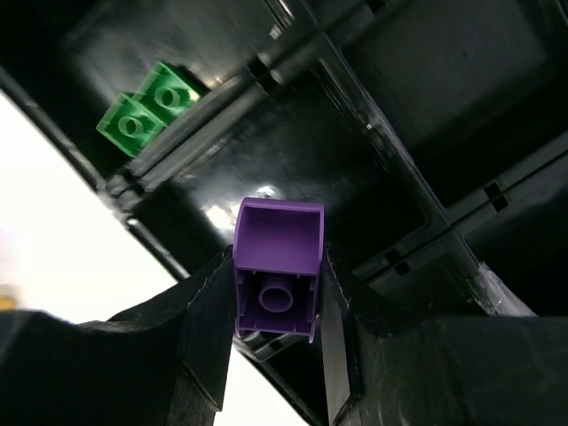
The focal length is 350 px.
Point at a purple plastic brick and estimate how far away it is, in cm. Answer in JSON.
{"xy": [279, 232], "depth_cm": 14.1}
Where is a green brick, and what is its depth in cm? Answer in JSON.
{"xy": [130, 126], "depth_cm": 22.8}
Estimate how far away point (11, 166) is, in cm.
26.3
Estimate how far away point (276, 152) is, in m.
0.26
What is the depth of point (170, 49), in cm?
23.6
